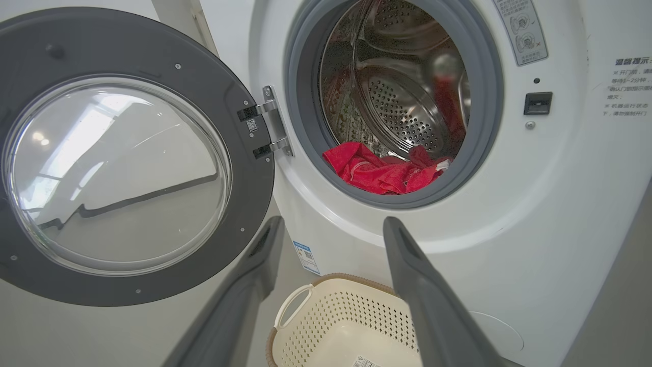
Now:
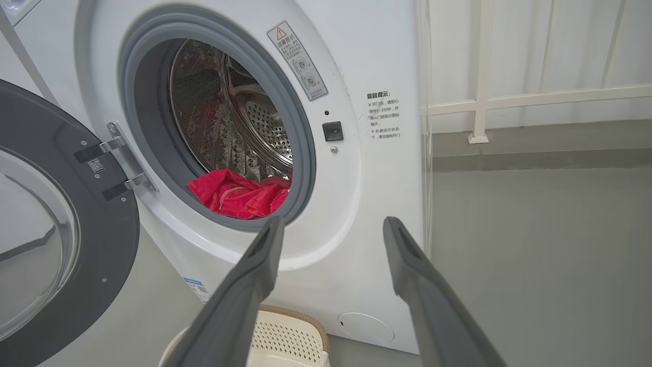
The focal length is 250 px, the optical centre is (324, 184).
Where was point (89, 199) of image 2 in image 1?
[242, 154]
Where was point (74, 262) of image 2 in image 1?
[225, 208]
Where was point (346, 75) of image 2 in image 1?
[593, 34]
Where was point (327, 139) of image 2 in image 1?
[525, 112]
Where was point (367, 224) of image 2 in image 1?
[550, 217]
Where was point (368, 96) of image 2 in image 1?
[617, 61]
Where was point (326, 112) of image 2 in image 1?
[536, 80]
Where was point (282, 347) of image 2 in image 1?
[388, 328]
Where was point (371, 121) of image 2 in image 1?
[609, 93]
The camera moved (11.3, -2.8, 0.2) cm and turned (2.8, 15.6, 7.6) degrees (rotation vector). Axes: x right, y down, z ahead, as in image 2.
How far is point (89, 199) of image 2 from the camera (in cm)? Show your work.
Match in image 1: (242, 154)
Lens distortion: too large to triangulate
Depth by eye ≈ 38.6 cm
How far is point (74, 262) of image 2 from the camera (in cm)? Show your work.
Match in image 1: (225, 208)
Lens distortion: too large to triangulate
Depth by eye ≈ 37.6 cm
